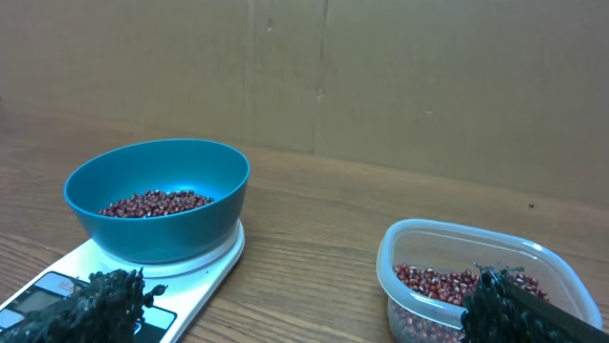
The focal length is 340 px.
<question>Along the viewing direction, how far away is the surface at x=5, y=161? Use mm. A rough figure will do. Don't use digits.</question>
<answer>Five hundred sixty-one millimetres</answer>
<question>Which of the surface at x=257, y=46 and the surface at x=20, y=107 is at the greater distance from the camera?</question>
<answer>The surface at x=20, y=107</answer>
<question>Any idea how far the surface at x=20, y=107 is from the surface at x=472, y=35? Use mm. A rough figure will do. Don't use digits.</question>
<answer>Nine hundred eighty-three millimetres</answer>
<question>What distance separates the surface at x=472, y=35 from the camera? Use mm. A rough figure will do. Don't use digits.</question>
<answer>Five hundred eight millimetres</answer>
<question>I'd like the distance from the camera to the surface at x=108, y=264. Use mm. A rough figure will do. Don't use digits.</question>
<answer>Three hundred twenty-three millimetres</answer>
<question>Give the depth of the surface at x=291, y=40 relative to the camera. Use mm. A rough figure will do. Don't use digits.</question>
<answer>Five hundred ninety-one millimetres</answer>
